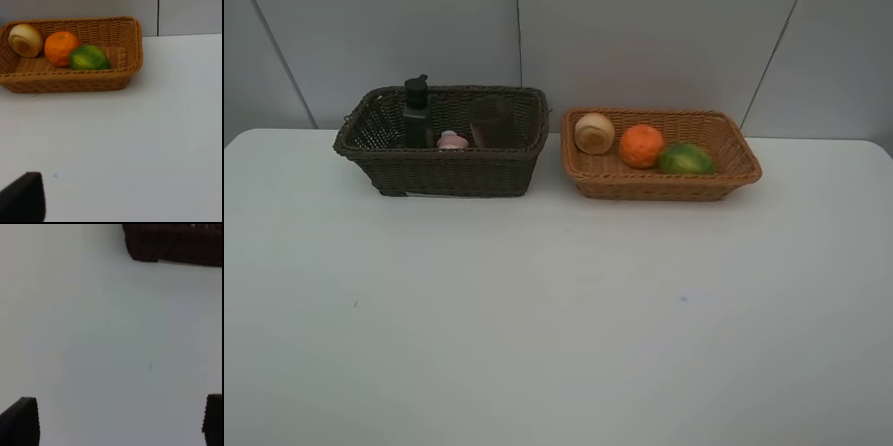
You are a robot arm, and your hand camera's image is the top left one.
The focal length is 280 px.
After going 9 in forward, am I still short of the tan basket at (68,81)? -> Yes.
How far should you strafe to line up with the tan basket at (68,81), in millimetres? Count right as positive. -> -125
